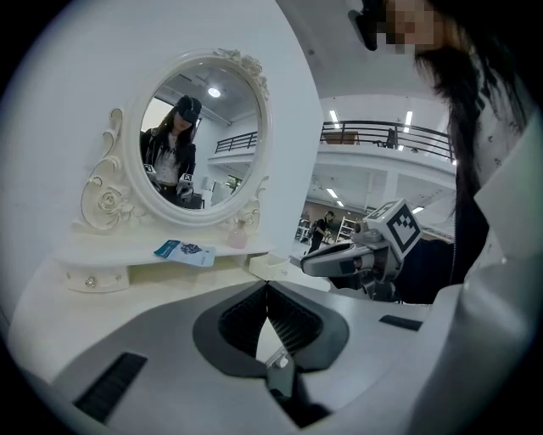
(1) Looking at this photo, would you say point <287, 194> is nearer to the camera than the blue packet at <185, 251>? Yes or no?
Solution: no
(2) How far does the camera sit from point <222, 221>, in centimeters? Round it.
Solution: Close to 48cm.
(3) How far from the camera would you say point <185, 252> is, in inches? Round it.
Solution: I'd estimate 12in.
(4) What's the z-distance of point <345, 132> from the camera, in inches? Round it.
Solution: Roughly 100in from the viewpoint.
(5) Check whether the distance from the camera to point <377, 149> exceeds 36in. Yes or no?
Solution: yes
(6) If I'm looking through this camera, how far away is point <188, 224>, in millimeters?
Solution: Depth: 376mm.
